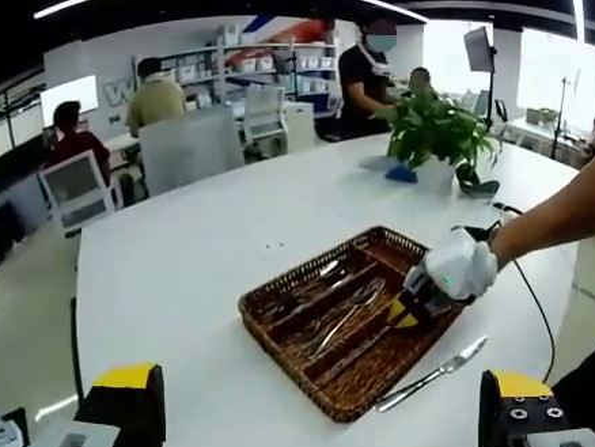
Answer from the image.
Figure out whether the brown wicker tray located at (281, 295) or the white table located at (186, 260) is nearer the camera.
brown wicker tray
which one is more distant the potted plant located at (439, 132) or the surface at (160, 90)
surface at (160, 90)
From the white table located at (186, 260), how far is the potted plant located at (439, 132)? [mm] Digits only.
752
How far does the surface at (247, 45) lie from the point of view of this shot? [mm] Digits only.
4207
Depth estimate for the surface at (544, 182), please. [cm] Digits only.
92.0
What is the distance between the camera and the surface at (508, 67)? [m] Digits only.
3.353
